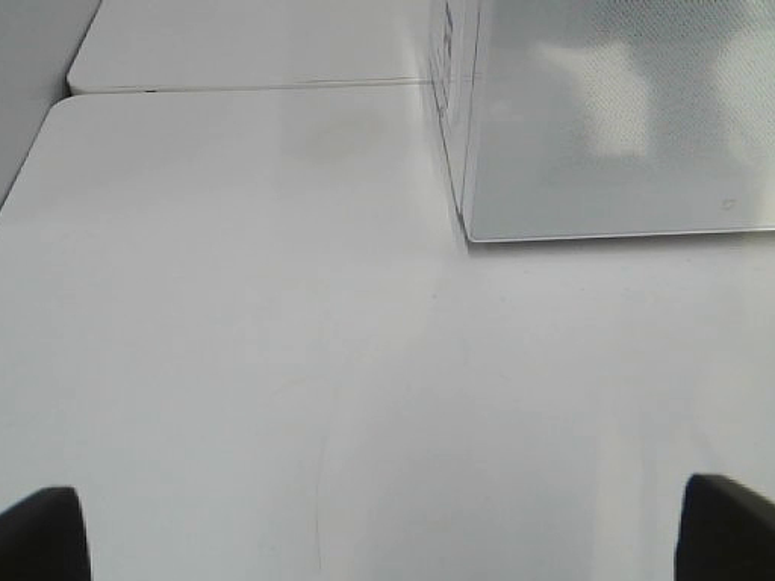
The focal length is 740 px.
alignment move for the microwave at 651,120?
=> 17.3 centimeters to the right and 2.9 centimeters up should do it.
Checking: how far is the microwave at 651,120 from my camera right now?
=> That's 45.8 centimeters.
